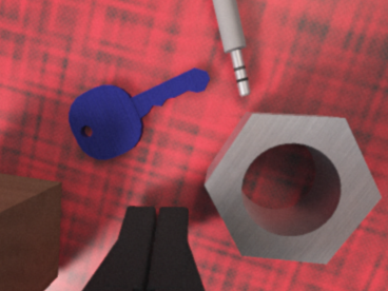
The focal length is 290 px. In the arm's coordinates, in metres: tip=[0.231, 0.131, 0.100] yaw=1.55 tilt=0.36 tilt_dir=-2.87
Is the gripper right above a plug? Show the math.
Plug: at (228, 19)
Spot straight below the gripper: (159, 214)
Offset right in the image ≈ 0.021 m
Offset up in the image ≈ 0.062 m
Image right, in the arm's axes = (cos(yaw), sin(yaw)) = (cos(1.55), sin(1.55)) = (0.021, 1.000)
Image up, in the arm's axes = (-sin(yaw), cos(yaw)) = (-1.000, 0.021)
Move = offset right × image right + offset up × image up = 0.021 × (0.021, 1.000) + 0.062 × (-1.000, 0.021) = (-0.062, 0.022) m
Target = tip + move = (0.231, 0.131) + (-0.062, 0.022) = (0.169, 0.153) m
Distance to move = √((-0.062)² + 0.022²) = 0.066 m
Lined up (within 0.02 m)? 0.066 ≥ 0.02, so no
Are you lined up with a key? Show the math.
Key: at (123, 113)
Spot straight below the gripper: (159, 214)
Offset right in the image ≈ -0.012 m
Offset up in the image ≈ 0.035 m
Image right, in the arm's axes = (cos(yaw), sin(yaw)) = (cos(1.55), sin(1.55)) = (0.021, 1.000)
Image up, in the arm's axes = (-sin(yaw), cos(yaw)) = (-1.000, 0.021)
Move = offset right × image right + offset up × image up = -0.012 × (0.021, 1.000) + 0.035 × (-1.000, 0.021) = (-0.035, -0.011) m
Target = tip + move = (0.231, 0.131) + (-0.035, -0.011) = (0.196, 0.120) m
Distance to move = √((-0.035)² + (-0.011)²) = 0.037 m
Lined up (within 0.02 m)? 0.037 ≥ 0.02, so no
